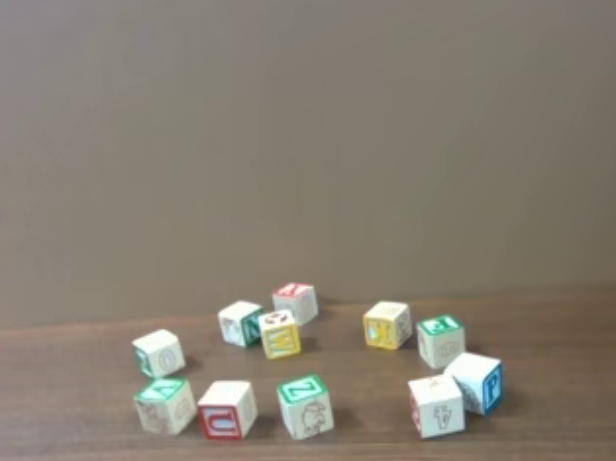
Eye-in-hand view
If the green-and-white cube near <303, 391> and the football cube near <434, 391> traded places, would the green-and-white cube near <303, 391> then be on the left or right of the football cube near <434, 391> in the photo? right
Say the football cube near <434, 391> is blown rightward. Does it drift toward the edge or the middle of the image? the edge
